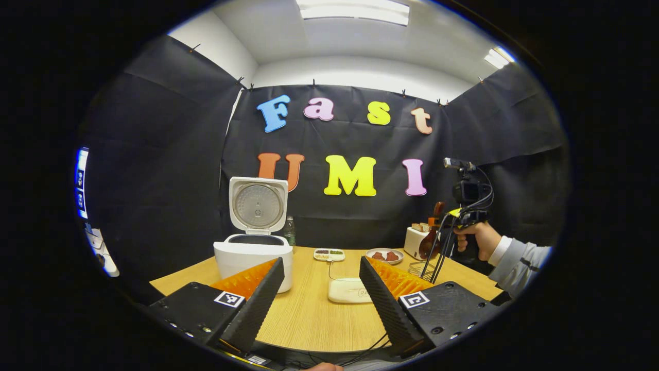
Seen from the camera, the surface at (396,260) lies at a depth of 628 millimeters.
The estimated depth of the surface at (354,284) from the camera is 372 millimeters.
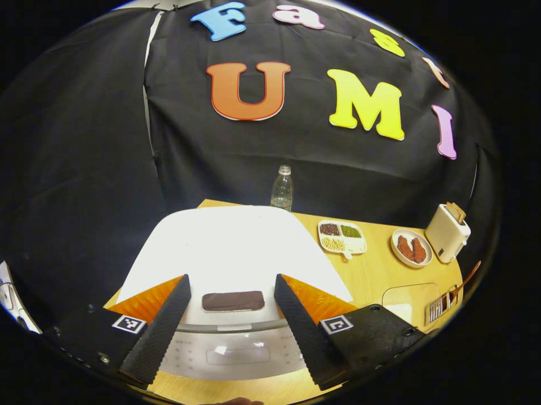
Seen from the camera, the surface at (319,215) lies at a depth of 761 millimeters.
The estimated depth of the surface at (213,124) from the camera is 580 millimeters.
